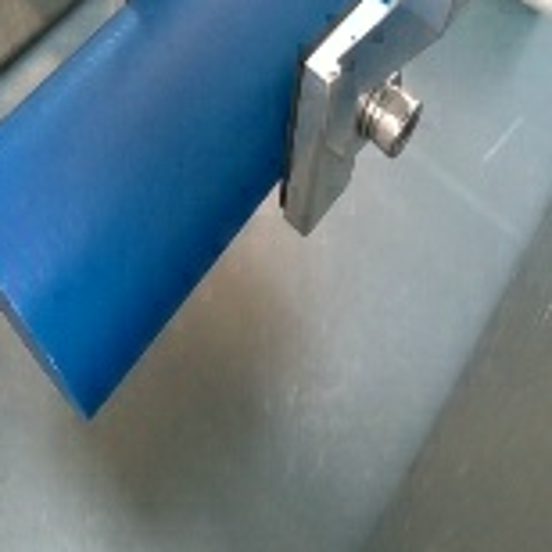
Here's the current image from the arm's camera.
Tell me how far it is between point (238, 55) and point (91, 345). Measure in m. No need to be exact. Approximately 0.05 meters.
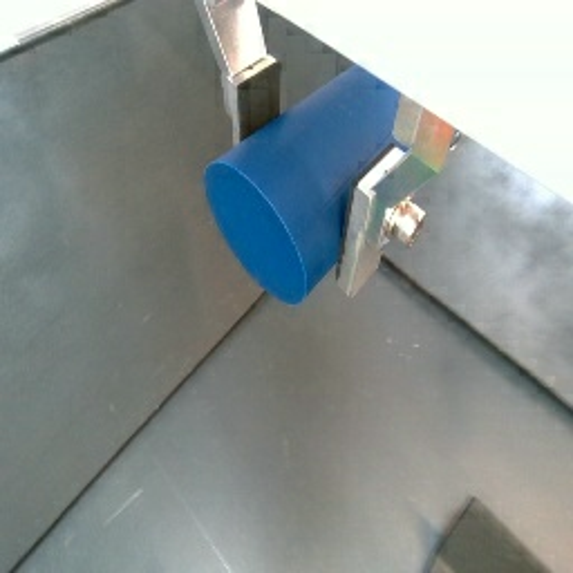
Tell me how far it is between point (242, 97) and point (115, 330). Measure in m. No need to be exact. Approximately 0.18 meters.
